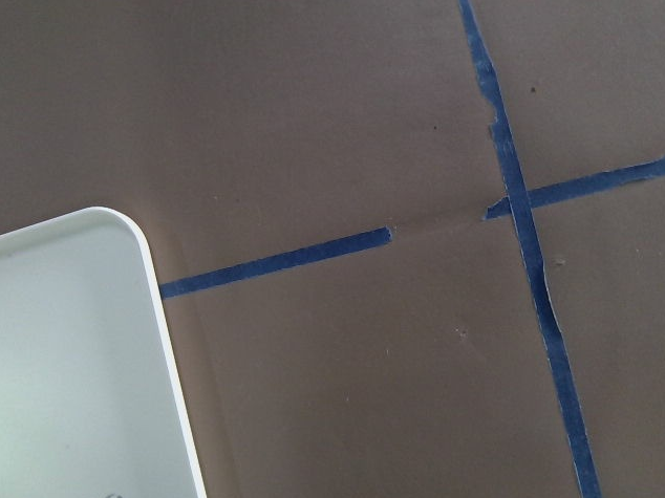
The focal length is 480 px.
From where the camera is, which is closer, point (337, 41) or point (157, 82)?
point (337, 41)

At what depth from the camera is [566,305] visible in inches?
10.29

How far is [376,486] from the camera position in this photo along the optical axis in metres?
0.283

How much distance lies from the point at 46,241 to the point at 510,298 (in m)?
0.298

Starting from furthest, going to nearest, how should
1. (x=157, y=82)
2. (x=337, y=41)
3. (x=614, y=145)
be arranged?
1. (x=157, y=82)
2. (x=337, y=41)
3. (x=614, y=145)

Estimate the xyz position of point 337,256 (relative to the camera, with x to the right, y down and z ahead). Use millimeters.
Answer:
(3, 4, 287)

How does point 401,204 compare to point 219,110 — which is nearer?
point 401,204

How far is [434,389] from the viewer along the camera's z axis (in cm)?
27.6

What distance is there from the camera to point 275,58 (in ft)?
0.967

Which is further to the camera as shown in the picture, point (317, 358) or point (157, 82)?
point (157, 82)

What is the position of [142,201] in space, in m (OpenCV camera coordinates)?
(-0.123, -0.030, 0.313)

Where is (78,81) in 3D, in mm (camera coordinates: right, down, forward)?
(-169, -112, 323)

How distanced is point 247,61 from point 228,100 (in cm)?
2.6

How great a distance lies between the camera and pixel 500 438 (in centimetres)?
26.9

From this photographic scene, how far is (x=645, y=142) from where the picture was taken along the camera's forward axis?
253 millimetres

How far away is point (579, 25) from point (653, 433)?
221mm

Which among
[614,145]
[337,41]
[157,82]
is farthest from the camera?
[157,82]

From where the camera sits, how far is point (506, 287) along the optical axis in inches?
10.54

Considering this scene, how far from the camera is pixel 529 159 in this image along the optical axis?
0.869 ft

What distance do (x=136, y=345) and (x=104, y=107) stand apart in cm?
15.7

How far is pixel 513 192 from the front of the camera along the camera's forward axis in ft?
0.875

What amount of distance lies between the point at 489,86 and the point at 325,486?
250 millimetres

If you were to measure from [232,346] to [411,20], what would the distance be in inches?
8.70
